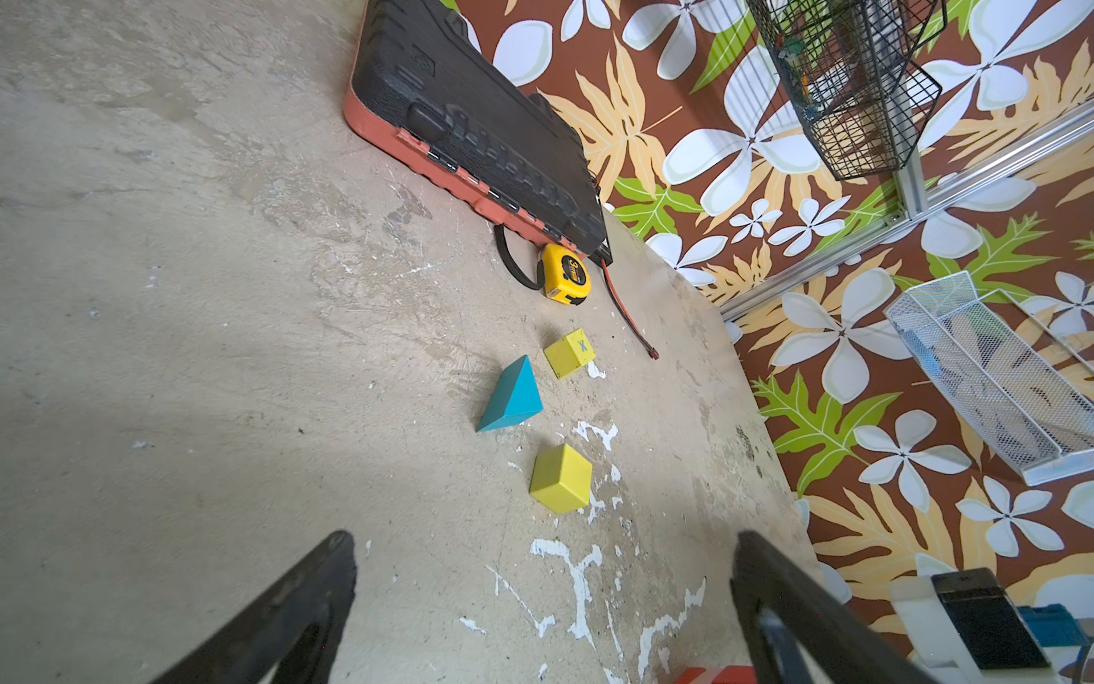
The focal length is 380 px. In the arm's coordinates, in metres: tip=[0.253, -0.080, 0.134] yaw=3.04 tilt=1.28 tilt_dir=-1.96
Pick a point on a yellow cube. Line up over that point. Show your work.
Yellow cube: pixel (560, 488)
Spot straight below the gripper: (336, 614)
Gap right in the image ≈ 0.112 m
Gap up in the image ≈ 0.070 m
Image right, in the arm's axes = (cos(yaw), sin(yaw)) = (cos(3.04), sin(3.04)) = (-0.995, 0.101)
Image up, in the arm's axes = (-sin(yaw), cos(yaw)) = (-0.101, -0.995)
Move = gap right · image right + gap up · image up = 0.112 · (-0.995, 0.101) + 0.070 · (-0.101, -0.995) = (-0.119, -0.058) m
New position = tip + move = (0.253, -0.080) + (-0.119, -0.058) = (0.134, -0.138) m
Distance to move = √((-0.119)² + (-0.058)²) = 0.132 m
Lined up before moving (within 0.02 m)? 0.132 ≥ 0.02, so no
